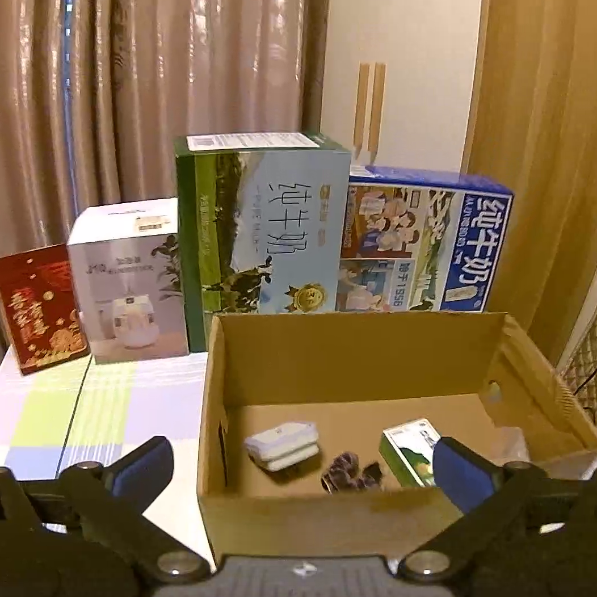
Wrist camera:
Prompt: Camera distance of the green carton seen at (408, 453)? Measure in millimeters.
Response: 410 mm

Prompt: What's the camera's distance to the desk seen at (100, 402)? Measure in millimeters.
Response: 476 mm

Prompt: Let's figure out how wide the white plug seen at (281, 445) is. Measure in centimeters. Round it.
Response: 4 cm

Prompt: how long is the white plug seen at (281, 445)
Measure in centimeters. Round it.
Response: 7 cm

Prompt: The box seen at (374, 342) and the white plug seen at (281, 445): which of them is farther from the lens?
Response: the box

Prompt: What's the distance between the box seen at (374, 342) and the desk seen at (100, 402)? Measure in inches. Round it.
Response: 13 in

